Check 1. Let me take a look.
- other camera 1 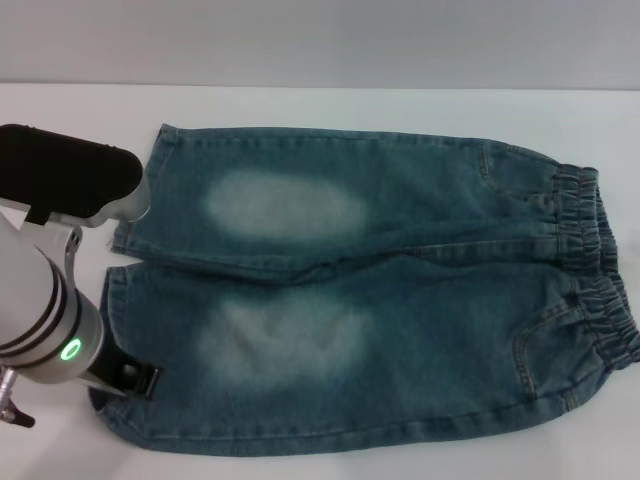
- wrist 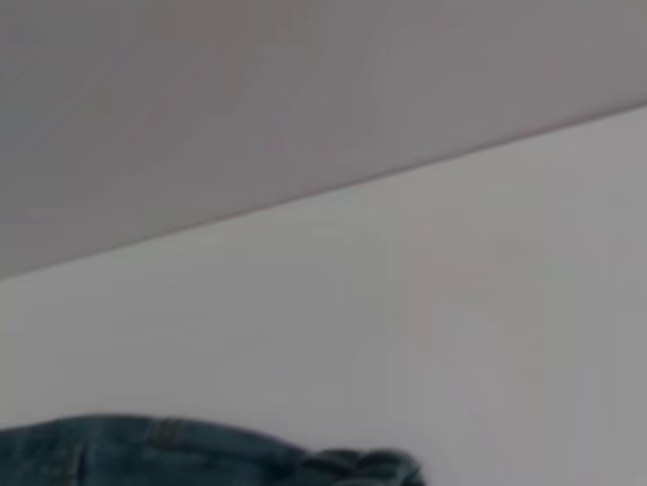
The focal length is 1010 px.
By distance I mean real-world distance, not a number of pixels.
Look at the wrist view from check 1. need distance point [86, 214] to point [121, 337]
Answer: 0.057 metres
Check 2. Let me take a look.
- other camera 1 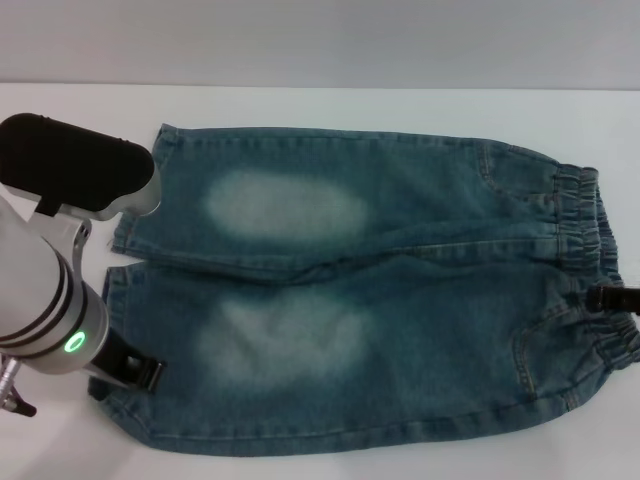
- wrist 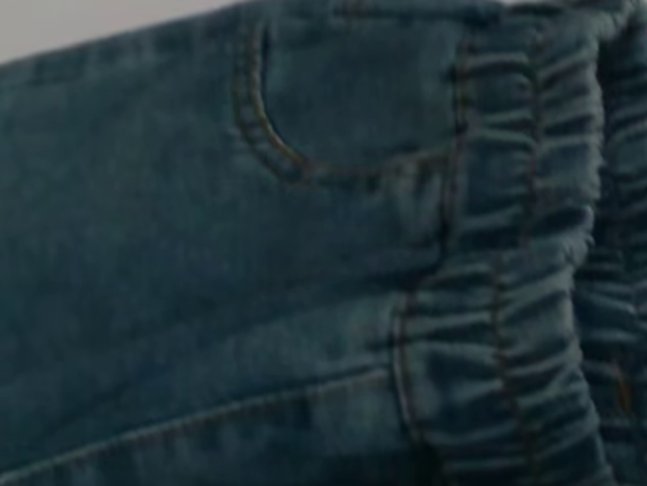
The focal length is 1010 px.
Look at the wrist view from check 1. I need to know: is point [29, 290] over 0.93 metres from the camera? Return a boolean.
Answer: False
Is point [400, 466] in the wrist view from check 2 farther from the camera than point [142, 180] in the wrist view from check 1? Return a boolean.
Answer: False
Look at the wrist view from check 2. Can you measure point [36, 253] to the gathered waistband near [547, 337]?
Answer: 0.183 metres
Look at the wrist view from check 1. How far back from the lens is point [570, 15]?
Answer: 0.388 metres
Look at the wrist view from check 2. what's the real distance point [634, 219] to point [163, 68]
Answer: 0.181 metres
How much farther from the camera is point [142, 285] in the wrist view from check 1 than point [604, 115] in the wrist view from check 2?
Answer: 0.160 metres
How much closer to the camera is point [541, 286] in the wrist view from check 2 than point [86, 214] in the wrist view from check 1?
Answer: 0.186 metres
